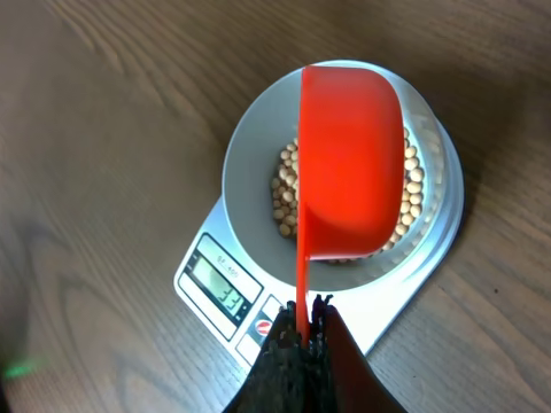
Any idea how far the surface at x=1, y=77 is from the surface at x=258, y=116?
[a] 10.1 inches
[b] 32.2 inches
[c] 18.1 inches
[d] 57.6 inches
[c]
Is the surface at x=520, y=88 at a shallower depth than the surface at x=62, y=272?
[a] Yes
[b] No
[a]
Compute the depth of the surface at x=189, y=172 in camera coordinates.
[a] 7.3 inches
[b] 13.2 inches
[b]
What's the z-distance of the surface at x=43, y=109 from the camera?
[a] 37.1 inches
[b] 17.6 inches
[b]
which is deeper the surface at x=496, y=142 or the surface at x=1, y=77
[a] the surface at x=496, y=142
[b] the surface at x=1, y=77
[b]
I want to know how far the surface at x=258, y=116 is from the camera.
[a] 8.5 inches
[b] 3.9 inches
[a]
